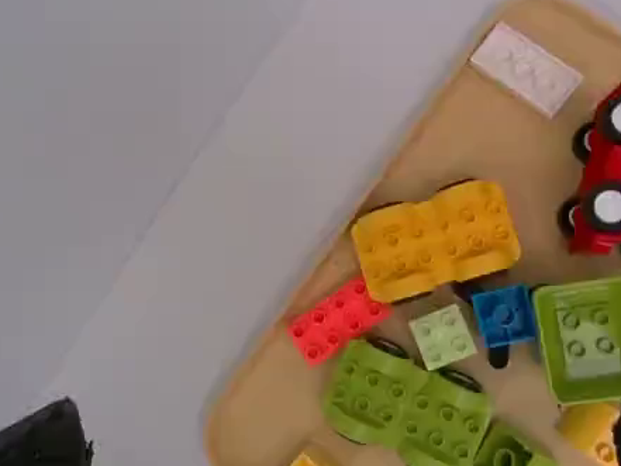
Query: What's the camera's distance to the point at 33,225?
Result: 441 mm.
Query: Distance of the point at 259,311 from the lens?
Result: 389 mm.
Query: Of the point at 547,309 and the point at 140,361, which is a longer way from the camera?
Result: The point at 140,361.
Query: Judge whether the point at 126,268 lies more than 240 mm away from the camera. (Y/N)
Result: Y.
